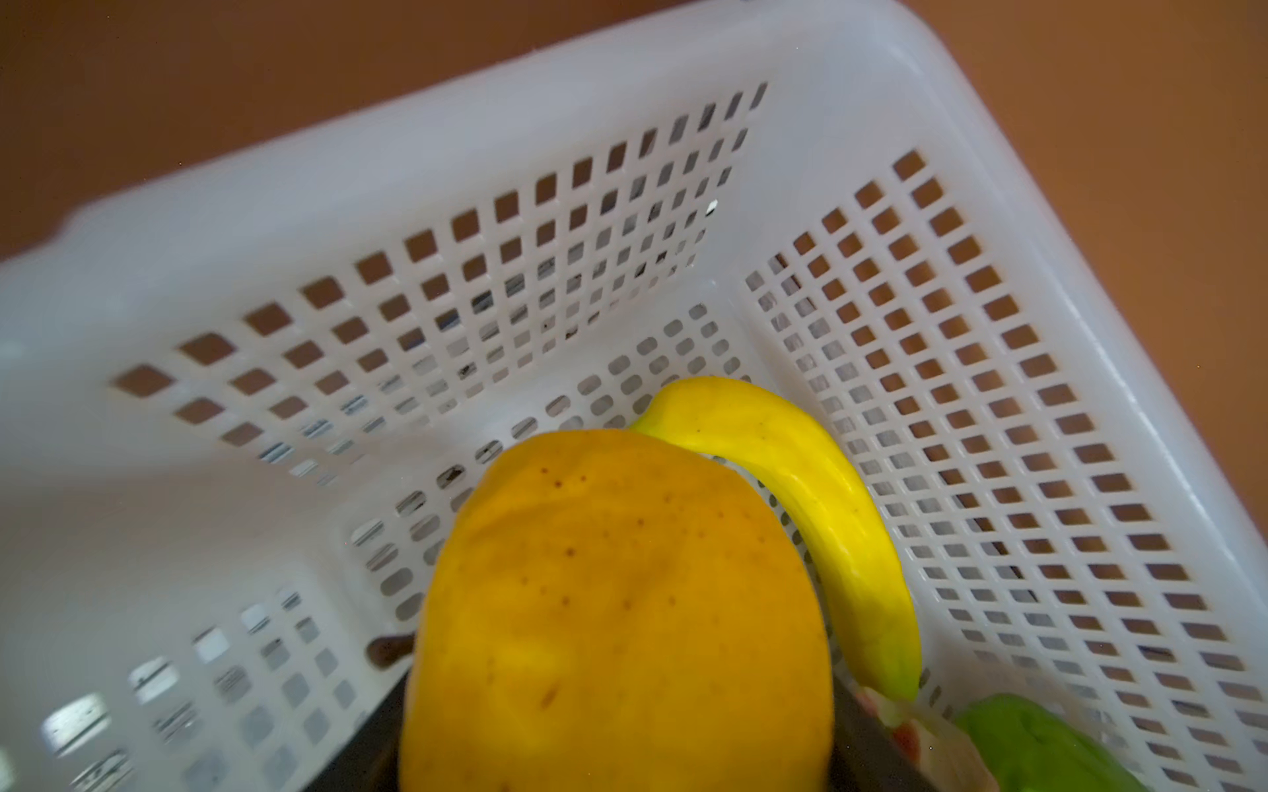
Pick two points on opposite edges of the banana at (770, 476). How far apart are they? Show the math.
Physical size ≈ 12.8 cm
Endpoints: (685, 380), (921, 645)
Size in pixels = sqrt((921 - 685)^2 + (645 - 380)^2) = 355 px
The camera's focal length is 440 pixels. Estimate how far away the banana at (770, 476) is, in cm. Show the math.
Distance from the camera = focal length * physical size / size in pixels = 440 * 12.8 / 355 = 15.9 cm
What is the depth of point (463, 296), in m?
0.117
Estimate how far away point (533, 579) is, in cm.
6.1
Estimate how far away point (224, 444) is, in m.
0.100
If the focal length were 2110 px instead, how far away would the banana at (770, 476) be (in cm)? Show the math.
Distance from the camera = focal length * physical size / size in pixels = 2110 * 12.8 / 355 = 76.1 cm
